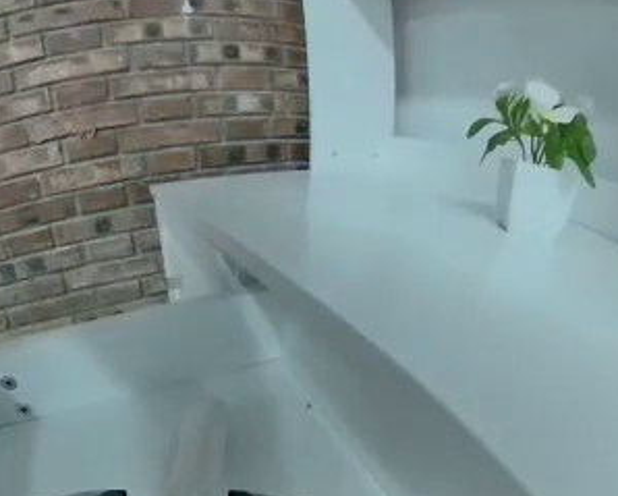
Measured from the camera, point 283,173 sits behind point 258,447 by 496 mm.
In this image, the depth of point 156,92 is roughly 648 mm.
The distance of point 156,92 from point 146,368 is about 651 mm.
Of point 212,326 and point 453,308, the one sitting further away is point 212,326.
